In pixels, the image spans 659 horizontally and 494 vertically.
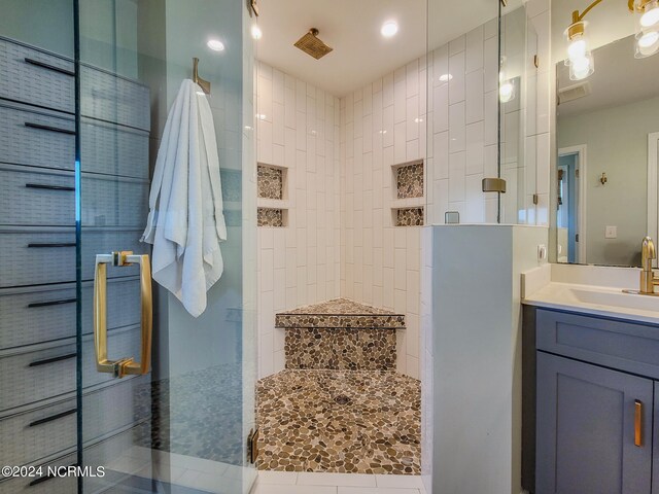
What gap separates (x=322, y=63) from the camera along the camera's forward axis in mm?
2375

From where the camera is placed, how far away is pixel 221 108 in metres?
1.29

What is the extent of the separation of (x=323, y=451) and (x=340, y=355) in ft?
3.19

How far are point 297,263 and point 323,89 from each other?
5.82 feet

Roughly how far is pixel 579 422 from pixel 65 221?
206cm

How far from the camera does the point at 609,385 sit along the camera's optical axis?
3.29 ft

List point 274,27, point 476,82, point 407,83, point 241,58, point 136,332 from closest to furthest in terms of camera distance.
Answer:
point 136,332
point 241,58
point 476,82
point 274,27
point 407,83

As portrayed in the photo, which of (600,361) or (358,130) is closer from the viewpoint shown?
(600,361)

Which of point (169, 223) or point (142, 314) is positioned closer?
point (142, 314)

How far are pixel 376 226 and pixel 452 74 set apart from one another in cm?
138

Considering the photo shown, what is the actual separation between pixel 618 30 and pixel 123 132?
2.35 m

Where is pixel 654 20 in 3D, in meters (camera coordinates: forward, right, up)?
(1.29, 1.50, 1.05)

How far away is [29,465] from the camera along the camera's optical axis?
95 centimetres

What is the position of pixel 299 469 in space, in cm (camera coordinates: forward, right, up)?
(144, -16, -116)

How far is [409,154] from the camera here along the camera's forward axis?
2.42 m

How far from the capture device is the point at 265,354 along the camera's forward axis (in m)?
2.41

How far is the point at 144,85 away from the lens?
1.09m

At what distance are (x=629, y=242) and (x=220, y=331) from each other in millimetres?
2040

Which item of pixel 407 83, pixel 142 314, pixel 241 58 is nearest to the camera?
pixel 142 314

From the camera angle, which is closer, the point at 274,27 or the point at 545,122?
the point at 545,122

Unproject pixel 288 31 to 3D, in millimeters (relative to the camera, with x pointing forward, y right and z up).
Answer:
(1976, -289, 1530)

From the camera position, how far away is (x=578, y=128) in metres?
1.52

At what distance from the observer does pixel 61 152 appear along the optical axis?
1.00 meters
